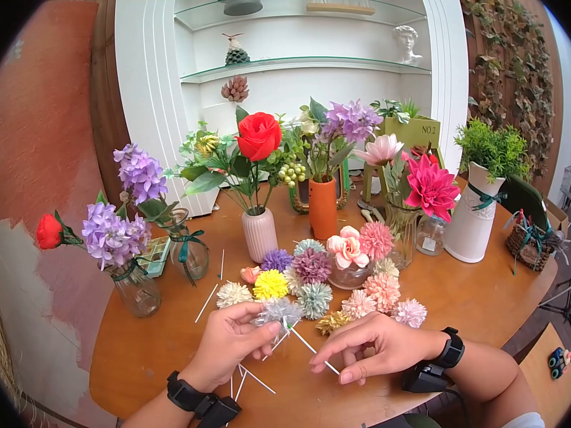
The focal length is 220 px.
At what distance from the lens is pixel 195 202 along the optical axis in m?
0.615

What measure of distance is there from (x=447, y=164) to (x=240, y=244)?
73.5cm

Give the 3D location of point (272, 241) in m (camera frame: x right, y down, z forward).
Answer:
(-0.026, 0.053, 0.428)

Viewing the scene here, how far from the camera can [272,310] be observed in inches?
9.29

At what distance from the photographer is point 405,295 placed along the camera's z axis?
350mm

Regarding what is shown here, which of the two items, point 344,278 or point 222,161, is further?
point 344,278

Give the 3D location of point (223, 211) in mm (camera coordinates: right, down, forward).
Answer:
(-193, -8, 660)

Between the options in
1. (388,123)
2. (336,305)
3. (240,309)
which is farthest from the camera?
(388,123)

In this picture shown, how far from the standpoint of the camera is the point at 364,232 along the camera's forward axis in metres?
0.333

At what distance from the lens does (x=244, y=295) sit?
0.355m

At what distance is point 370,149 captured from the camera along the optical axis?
34.6 centimetres

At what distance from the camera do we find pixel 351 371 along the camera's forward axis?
0.167m

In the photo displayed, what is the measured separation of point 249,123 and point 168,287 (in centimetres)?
38.5

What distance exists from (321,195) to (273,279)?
20.3 cm

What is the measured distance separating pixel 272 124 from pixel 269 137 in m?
0.017

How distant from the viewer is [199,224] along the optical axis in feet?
2.012

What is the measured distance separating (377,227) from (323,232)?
175 mm

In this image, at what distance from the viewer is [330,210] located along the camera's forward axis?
1.552 feet

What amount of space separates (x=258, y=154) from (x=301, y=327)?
0.897ft

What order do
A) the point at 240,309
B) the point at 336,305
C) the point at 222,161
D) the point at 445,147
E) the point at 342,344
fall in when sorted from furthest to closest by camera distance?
the point at 445,147 → the point at 336,305 → the point at 222,161 → the point at 240,309 → the point at 342,344

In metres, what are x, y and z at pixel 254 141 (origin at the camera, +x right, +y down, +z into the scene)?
(-0.035, -0.082, 0.236)

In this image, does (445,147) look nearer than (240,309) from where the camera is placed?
No
